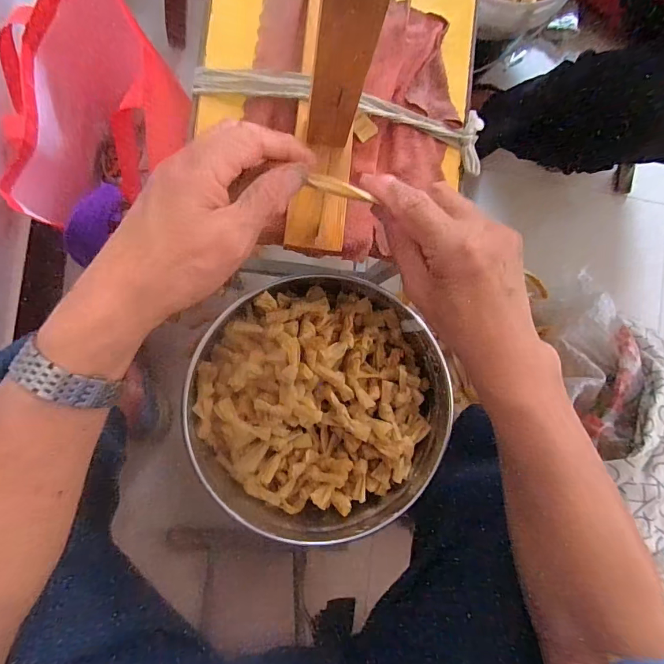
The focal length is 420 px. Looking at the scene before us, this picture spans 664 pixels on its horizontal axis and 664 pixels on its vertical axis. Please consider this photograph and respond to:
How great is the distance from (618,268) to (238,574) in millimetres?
995

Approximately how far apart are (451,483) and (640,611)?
0.221 metres

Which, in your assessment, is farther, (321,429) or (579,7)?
(579,7)

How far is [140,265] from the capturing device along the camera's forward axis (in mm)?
204

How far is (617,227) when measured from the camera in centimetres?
92.3

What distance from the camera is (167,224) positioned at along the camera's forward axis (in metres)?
0.207

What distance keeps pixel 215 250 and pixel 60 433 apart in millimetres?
126

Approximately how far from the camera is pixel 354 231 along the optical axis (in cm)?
34.8

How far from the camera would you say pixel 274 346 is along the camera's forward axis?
1.473ft

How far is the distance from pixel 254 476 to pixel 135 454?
29.9 centimetres

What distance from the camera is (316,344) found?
0.448 meters

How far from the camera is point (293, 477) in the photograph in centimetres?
48.8

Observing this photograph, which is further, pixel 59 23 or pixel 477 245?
pixel 59 23

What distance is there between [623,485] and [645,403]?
0.416 ft

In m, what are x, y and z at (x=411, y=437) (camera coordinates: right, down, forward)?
(0.096, 0.127, 0.500)

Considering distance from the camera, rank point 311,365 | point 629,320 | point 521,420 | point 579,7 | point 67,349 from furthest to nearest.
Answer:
point 579,7 → point 629,320 → point 311,365 → point 521,420 → point 67,349

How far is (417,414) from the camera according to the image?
1.727ft

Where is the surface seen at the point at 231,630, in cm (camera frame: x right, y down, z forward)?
(-15.9, 47.2, 65.9)

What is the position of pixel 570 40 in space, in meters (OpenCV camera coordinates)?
(0.503, -0.614, 0.877)

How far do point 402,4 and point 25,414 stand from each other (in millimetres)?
411

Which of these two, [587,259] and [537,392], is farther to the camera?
[587,259]

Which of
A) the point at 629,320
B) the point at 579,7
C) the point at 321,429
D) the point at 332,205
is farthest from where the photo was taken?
the point at 579,7

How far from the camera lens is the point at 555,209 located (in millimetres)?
1023
